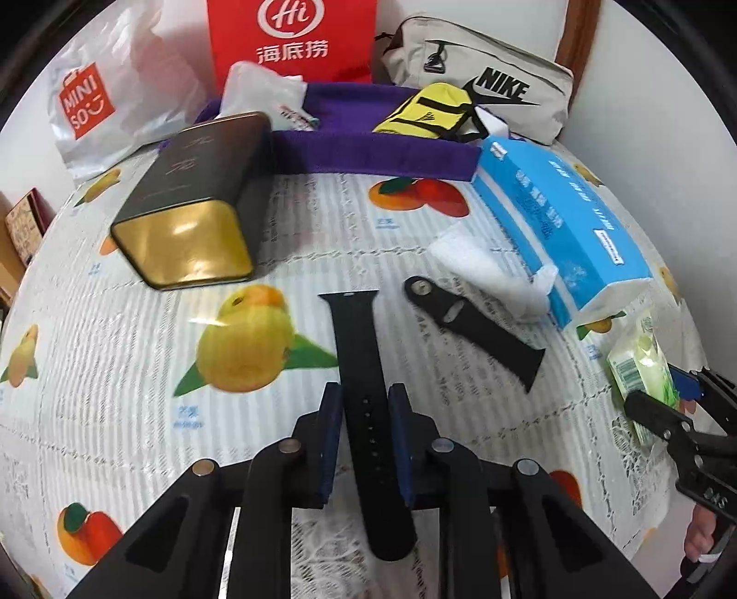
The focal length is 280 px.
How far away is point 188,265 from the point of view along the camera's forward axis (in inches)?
5.37

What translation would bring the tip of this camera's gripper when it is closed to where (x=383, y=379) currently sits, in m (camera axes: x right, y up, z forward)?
(0.009, 0.006, 0.002)

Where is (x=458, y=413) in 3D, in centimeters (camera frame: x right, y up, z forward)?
(4.5, -4.5, 12.6)

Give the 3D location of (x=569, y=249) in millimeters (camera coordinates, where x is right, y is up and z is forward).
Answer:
(124, 43, 135)

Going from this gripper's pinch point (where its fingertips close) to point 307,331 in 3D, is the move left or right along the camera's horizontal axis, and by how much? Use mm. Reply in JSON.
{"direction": "left", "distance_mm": 29}

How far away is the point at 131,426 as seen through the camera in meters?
0.104

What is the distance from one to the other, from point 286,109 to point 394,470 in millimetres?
294

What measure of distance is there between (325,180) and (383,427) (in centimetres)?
19.1

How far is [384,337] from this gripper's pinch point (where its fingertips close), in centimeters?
3.2

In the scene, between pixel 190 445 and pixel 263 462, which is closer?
pixel 263 462

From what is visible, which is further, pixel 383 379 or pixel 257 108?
pixel 257 108

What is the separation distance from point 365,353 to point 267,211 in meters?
0.130

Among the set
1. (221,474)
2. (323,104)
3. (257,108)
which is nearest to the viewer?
(221,474)

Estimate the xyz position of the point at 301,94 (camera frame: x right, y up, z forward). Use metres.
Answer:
(-0.068, 0.246, 0.231)

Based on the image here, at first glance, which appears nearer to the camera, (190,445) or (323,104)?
(190,445)

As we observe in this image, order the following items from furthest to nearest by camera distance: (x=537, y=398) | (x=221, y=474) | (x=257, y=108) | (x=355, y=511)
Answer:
(x=257, y=108), (x=537, y=398), (x=355, y=511), (x=221, y=474)

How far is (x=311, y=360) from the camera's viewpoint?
0.135 meters

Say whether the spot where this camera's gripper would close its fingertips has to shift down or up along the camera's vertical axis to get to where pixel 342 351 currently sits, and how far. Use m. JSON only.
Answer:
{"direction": "up", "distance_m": 0.019}

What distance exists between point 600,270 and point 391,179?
0.577ft

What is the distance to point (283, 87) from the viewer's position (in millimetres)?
220

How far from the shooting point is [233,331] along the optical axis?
140mm

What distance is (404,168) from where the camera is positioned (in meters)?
0.217

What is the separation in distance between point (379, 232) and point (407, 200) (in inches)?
1.87

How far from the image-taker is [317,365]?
0.440 ft

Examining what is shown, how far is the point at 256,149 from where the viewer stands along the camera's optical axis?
0.141 metres

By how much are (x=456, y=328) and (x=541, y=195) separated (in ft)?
0.359

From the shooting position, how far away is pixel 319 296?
0.155 metres
